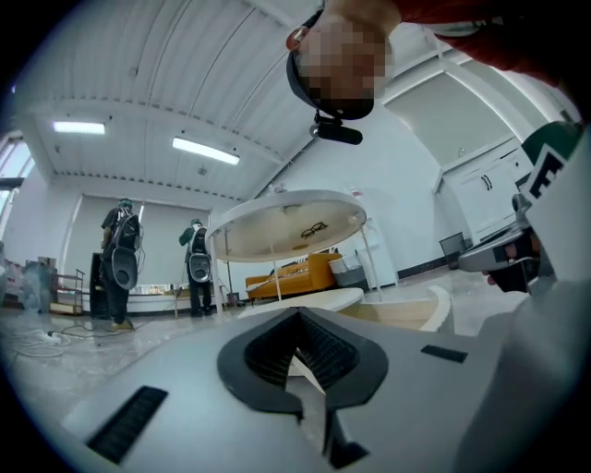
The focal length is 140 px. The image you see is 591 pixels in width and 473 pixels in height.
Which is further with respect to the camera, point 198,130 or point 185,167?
point 185,167

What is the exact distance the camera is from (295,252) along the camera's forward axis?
2.395 ft

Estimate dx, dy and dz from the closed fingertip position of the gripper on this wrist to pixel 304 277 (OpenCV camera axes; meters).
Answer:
(0.092, 0.402, 1.417)

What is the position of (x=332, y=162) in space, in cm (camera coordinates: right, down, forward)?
(62.4, -124.7, 211.9)

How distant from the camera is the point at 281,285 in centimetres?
180.1

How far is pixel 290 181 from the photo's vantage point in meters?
2.83

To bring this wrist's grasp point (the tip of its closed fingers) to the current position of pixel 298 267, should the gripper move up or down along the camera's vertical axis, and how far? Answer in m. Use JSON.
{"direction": "down", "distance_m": 0.383}

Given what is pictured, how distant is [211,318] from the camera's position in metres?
1.52

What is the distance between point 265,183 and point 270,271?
2103 mm

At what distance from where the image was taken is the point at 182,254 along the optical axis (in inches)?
103.83

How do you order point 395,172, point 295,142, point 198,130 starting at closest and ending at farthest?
point 395,172 < point 198,130 < point 295,142

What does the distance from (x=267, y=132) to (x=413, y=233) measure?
9.215 ft

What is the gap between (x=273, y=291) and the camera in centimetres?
192.8

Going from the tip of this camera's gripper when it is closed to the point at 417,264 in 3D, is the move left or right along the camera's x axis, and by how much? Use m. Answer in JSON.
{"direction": "right", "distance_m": 1.348}

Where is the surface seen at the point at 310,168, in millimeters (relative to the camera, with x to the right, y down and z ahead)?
(289, -1286, 2458)

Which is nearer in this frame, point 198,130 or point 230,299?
point 198,130

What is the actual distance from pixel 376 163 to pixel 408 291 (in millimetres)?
1639

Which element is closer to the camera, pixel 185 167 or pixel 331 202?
pixel 331 202

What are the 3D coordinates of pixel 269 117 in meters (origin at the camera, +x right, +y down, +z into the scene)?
(-0.448, -2.052, 1.952)

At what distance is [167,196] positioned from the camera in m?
2.58

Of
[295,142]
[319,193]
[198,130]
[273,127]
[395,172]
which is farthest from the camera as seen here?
[295,142]

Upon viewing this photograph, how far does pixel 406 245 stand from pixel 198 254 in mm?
2838

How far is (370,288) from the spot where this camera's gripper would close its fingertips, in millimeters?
1556

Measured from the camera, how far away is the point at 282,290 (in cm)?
179.3

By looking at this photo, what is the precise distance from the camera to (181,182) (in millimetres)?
2666

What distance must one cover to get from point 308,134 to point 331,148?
0.59 metres

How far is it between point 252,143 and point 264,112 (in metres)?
0.63
